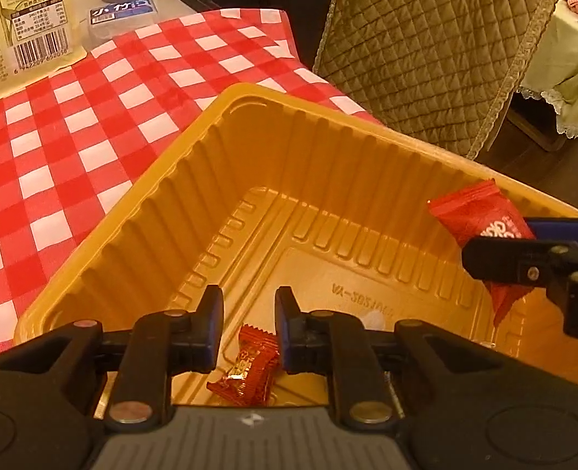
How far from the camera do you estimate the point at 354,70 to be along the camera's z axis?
794 mm

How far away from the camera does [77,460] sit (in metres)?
0.047

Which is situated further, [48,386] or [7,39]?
[7,39]

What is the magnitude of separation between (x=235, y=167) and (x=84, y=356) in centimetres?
20.3

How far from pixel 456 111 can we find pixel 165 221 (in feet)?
2.039

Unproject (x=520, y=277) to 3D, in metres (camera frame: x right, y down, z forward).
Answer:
(0.094, 0.019, 0.147)

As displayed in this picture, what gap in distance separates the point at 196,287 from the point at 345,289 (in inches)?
3.56

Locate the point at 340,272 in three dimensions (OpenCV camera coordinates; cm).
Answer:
(3.3, 2.4, 25.8)

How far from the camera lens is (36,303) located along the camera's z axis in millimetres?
158

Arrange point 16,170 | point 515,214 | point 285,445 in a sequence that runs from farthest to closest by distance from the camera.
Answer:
1. point 16,170
2. point 515,214
3. point 285,445

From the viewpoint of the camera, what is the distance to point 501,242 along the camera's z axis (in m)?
0.154

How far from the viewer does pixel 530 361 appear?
216 mm

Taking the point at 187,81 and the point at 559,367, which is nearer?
the point at 559,367

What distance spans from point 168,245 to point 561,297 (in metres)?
0.194

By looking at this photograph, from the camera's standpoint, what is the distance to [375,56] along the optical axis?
0.740m

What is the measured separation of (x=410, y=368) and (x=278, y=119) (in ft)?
0.672

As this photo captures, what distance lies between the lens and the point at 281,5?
7.152 feet

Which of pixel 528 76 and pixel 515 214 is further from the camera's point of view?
pixel 528 76

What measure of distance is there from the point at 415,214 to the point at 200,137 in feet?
0.469

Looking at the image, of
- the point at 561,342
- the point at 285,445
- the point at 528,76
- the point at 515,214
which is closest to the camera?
the point at 285,445

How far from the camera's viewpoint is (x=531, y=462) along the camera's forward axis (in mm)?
47

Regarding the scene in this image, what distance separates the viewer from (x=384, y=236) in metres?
0.275

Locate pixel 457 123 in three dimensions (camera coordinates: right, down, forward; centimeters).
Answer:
(30.9, -19.3, 68.0)
